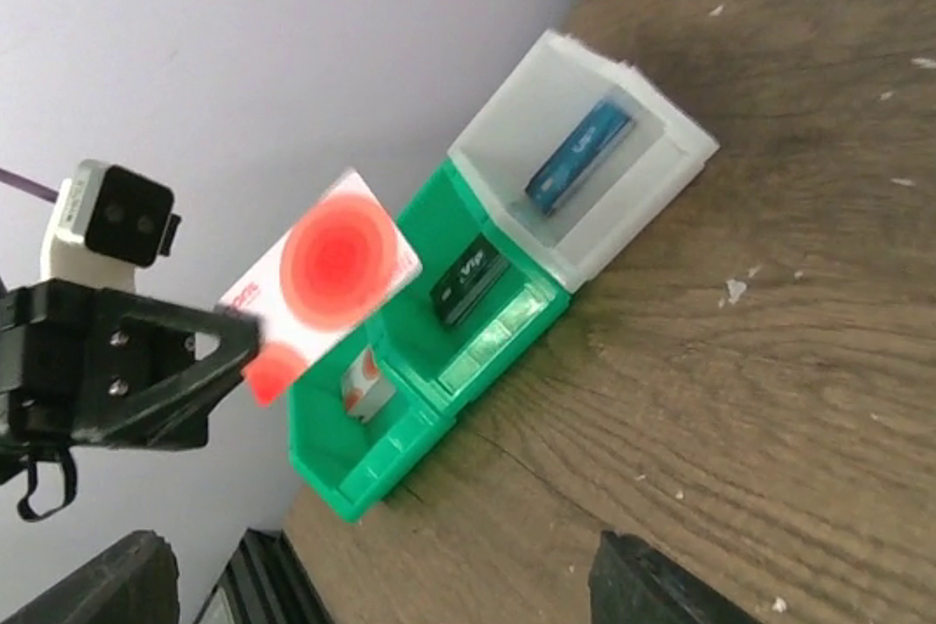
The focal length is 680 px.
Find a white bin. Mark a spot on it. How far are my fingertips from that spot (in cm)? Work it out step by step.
Where the fingertips would meet: at (385, 573), depth ≈ 9.5 cm
White bin: at (557, 83), depth ≈ 52.7 cm
Ahead = object depth - fingertip depth = 52.7 - 9.5 = 43.2 cm
Right of the fingertips ≈ 14.2 cm
Down from the fingertips ≈ -22.4 cm
Distance = √(ahead² + right² + down²) = √(43.2² + 14.2² + (-22.4)²) = 50.7 cm
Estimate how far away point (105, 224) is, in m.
0.313
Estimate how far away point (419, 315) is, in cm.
56.5
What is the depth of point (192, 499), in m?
0.714
